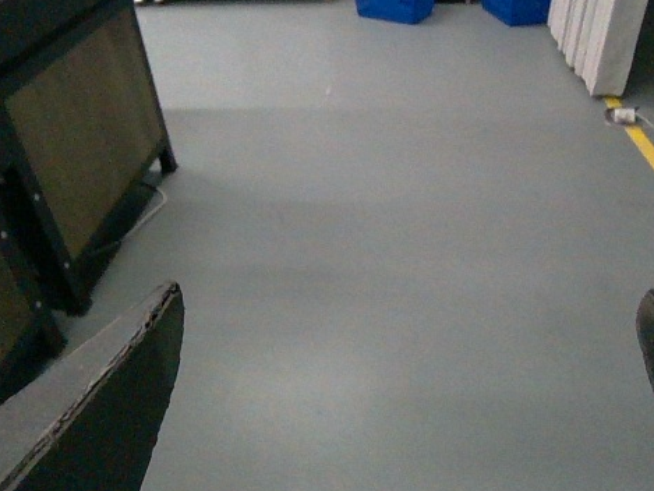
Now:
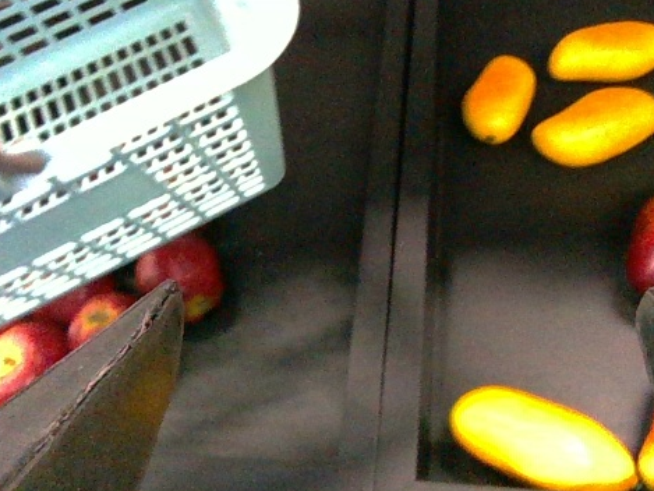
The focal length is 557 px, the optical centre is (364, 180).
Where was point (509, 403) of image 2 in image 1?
out of view
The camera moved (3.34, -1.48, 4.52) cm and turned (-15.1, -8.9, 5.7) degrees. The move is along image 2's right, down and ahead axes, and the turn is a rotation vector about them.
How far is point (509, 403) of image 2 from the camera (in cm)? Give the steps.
Match in image 1: out of view, so can't triangulate
Depth by eye ≈ 37.4 cm
